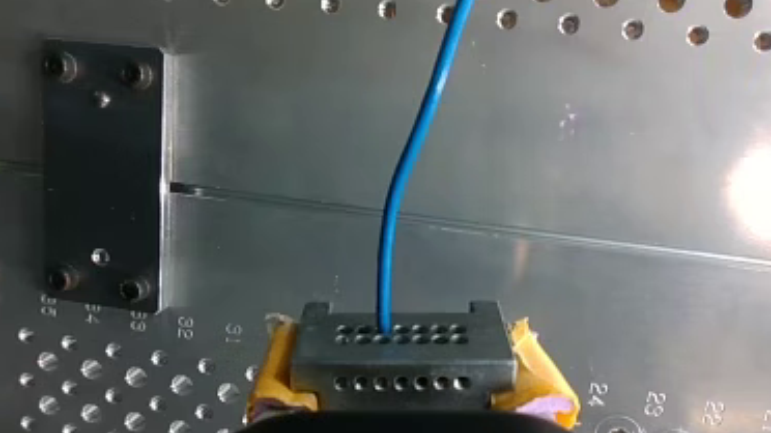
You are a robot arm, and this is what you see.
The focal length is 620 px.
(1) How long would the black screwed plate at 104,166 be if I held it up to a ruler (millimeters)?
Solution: That's around 99 millimeters.
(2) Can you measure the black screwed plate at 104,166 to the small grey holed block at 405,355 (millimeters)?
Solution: About 169 millimeters, straight-line.
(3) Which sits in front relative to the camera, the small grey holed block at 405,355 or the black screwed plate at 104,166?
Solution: The small grey holed block is nearer the lens.
